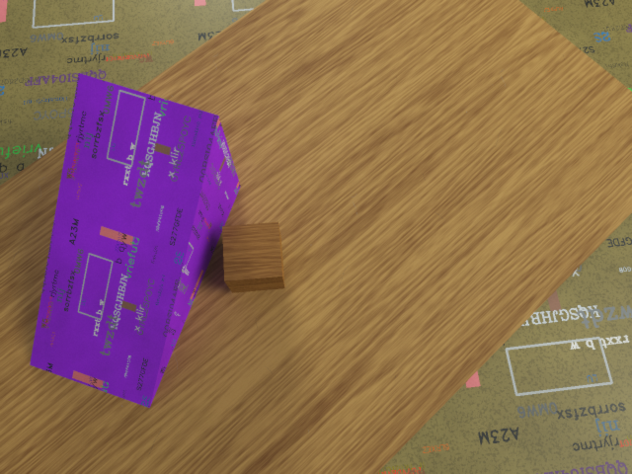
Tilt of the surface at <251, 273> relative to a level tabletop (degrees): 1
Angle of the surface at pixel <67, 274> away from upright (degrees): 59
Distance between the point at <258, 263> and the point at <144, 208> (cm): 7
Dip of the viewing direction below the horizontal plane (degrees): 72
